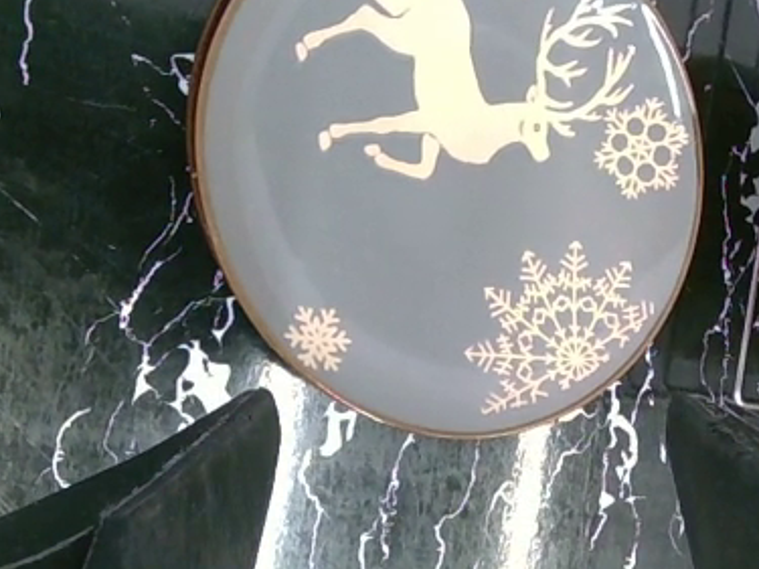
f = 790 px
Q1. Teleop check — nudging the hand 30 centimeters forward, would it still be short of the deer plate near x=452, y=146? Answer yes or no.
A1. No.

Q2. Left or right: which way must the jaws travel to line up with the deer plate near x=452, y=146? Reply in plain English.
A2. With respect to the fingers, the deer plate near x=452, y=146 is located on the left.

